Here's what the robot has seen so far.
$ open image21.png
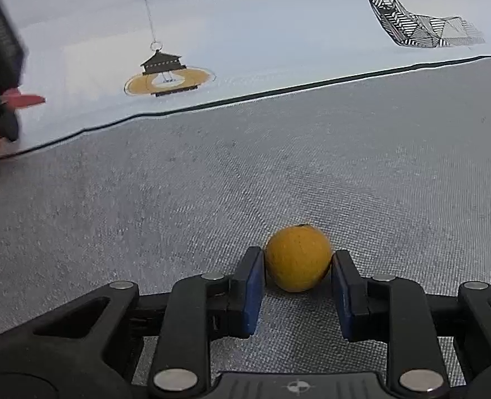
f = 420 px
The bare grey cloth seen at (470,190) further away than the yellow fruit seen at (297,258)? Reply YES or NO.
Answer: YES
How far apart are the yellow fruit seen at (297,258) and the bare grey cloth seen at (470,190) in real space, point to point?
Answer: approx. 0.117 metres
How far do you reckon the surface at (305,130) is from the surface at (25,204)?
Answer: approx. 0.161 metres
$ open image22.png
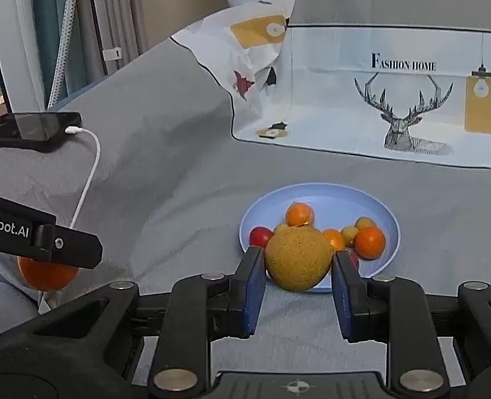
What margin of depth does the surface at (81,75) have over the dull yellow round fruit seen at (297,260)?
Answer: approx. 0.876 metres
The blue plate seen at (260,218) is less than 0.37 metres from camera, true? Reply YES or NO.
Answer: NO
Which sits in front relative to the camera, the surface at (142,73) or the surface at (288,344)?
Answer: the surface at (288,344)
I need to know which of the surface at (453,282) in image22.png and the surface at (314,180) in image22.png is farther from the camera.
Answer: the surface at (314,180) in image22.png
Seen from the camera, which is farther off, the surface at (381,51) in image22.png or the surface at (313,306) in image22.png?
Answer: the surface at (381,51) in image22.png
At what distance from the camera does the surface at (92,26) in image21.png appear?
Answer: approx. 0.318 metres
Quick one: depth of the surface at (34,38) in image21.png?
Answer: approx. 0.307 metres
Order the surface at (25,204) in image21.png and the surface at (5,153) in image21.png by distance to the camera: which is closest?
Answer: the surface at (25,204) in image21.png
